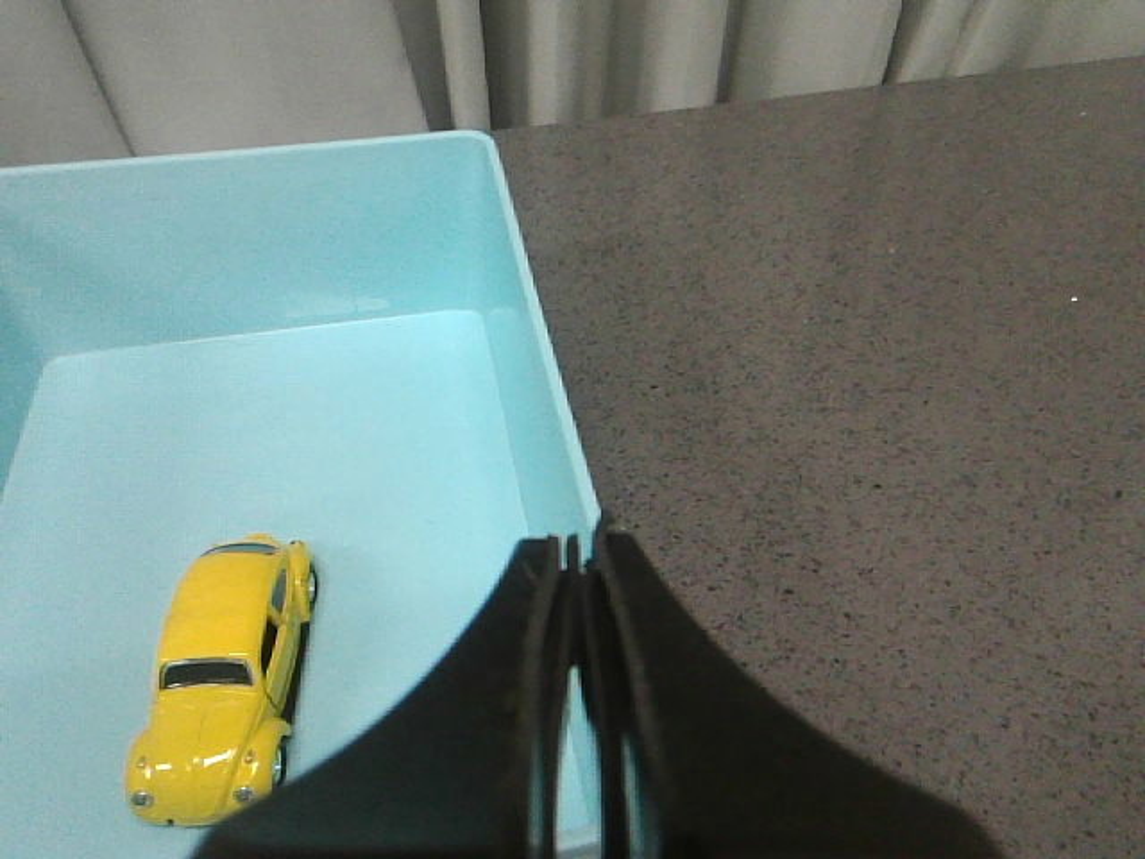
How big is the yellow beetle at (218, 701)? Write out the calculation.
Actual span ≈ 9.5 cm
Edges: (194, 823), (251, 535)
Apparent span = √((251 - 194)² + (823 - 535)²) = 294 px
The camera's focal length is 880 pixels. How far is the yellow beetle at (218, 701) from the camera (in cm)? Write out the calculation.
Distance from the camera = focal length · actual span / apparent span = 880 · 9.5 / 294 = 28.4 cm
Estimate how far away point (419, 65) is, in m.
0.58
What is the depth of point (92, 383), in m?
0.42
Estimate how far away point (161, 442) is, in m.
0.40
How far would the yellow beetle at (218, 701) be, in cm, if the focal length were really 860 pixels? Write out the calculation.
Distance from the camera = focal length · actual span / apparent span = 860 · 9.5 / 294 = 27.8 cm
